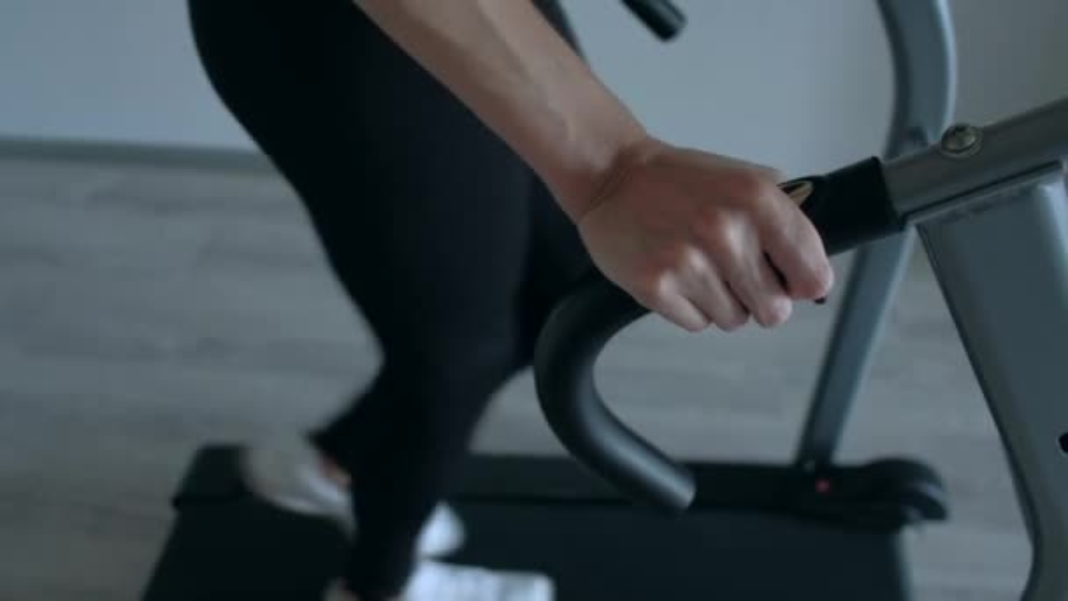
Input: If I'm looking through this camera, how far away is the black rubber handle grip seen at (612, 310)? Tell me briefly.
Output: Estimated at 0.9 metres.
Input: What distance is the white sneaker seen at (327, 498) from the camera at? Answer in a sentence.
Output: It's roughly 1.6 metres from the lens.
